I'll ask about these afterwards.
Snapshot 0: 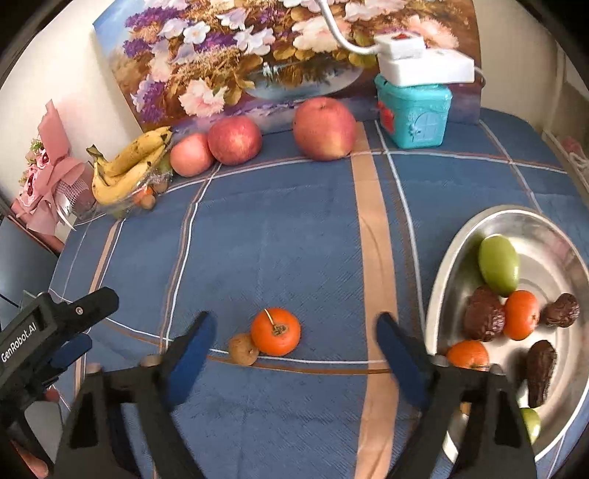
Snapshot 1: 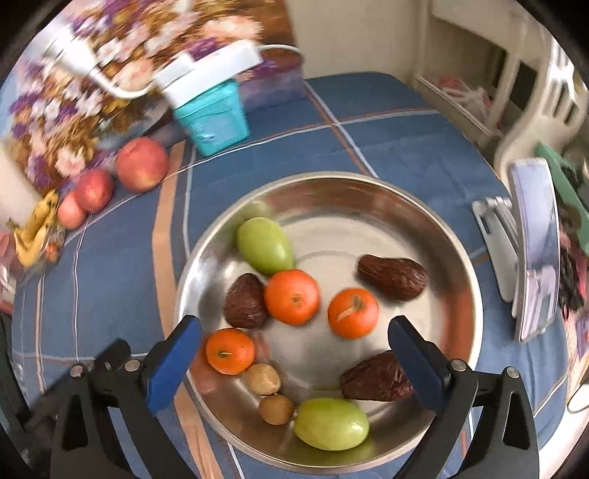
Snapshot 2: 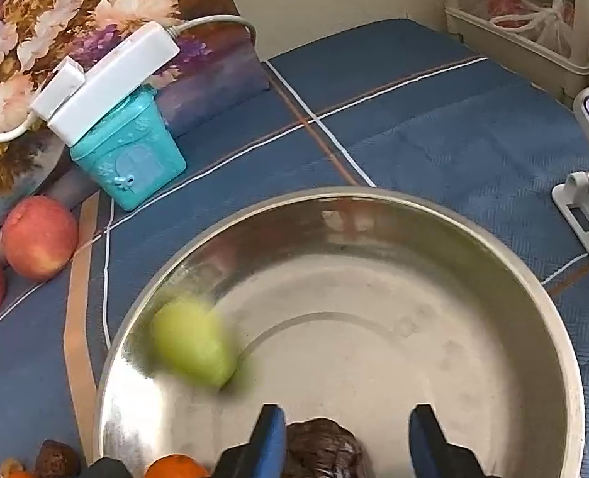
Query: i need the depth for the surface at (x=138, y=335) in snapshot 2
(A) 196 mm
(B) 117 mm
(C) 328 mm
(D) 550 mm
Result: A
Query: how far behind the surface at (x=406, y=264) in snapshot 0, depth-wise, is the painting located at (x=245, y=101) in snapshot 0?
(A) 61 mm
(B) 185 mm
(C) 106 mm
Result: C
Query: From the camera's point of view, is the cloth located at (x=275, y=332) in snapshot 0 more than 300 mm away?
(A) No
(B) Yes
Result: A
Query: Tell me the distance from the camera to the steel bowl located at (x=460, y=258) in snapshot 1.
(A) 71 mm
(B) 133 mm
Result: B
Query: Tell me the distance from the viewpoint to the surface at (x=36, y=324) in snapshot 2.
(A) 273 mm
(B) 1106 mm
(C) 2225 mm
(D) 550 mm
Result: A
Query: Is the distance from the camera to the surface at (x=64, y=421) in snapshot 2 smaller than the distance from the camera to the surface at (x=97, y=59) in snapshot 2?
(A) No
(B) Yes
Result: B
